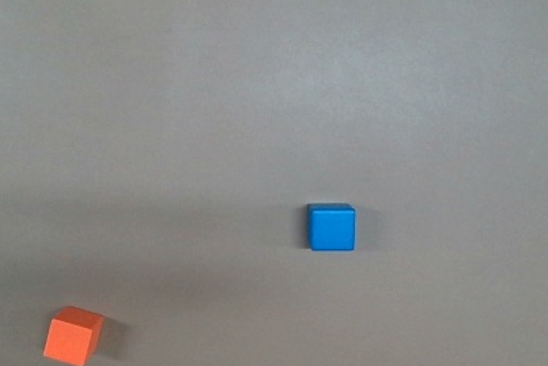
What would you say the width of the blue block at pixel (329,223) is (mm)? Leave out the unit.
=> 51
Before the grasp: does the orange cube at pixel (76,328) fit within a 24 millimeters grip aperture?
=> nope
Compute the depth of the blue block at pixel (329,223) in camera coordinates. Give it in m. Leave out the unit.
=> 0.60
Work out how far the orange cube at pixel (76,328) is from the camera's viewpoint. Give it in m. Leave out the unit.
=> 0.62
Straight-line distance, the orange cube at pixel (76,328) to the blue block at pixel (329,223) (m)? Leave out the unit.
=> 0.32
